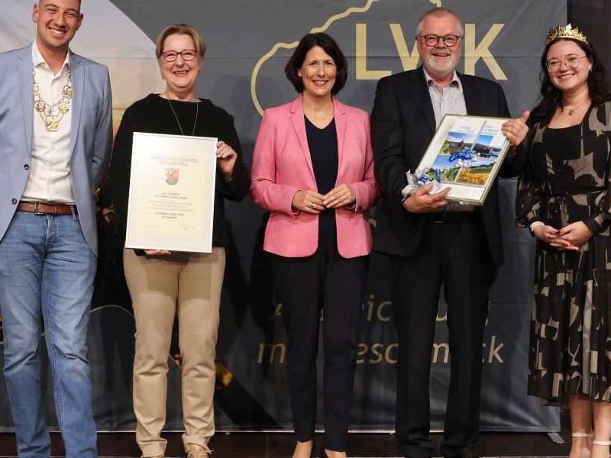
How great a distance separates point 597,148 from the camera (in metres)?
3.13

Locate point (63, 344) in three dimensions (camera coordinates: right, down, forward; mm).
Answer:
(-937, 448, 2913)

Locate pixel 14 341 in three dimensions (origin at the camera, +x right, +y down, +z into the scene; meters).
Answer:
(-1.12, 0.43, 2.88)

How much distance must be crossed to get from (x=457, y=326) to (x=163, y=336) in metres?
1.21

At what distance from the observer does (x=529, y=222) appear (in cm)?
324

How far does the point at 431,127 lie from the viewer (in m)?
3.18

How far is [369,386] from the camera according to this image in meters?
3.99

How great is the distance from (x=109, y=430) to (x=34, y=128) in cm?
172

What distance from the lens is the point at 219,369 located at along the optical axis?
3.92 metres

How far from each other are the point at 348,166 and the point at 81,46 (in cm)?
164

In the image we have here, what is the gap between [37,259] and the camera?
2891 mm

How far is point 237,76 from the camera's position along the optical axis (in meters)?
3.89

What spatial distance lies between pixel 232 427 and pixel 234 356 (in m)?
0.36

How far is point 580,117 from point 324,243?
116 cm

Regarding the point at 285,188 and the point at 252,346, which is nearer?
the point at 285,188

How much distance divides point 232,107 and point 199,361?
1.36m

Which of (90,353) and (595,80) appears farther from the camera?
(90,353)

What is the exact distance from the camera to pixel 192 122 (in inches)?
124

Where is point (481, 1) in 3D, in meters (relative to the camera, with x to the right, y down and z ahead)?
(0.89, -1.15, 3.96)

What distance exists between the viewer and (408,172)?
2997 millimetres

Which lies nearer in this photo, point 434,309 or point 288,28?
point 434,309
